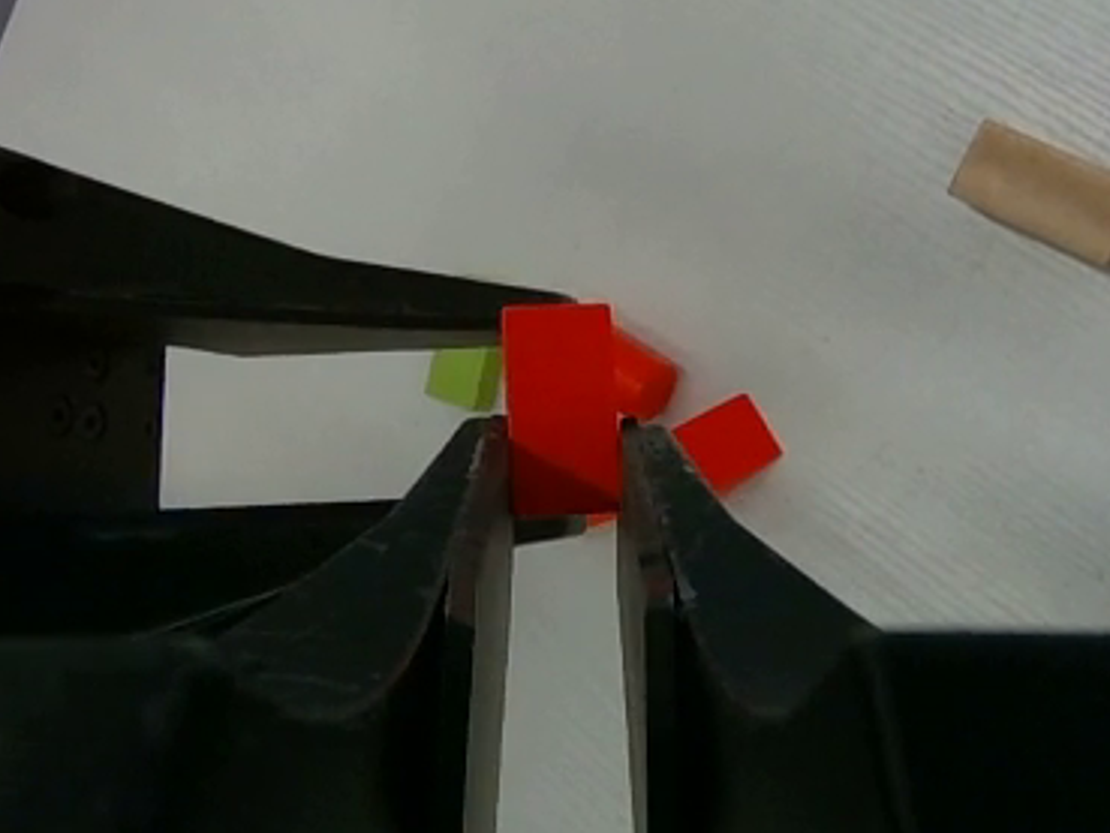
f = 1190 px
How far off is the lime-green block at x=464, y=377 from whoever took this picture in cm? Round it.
~46 centimetres.
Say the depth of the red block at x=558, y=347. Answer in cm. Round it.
~14 centimetres.
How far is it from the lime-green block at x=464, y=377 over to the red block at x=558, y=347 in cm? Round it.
~32 centimetres.
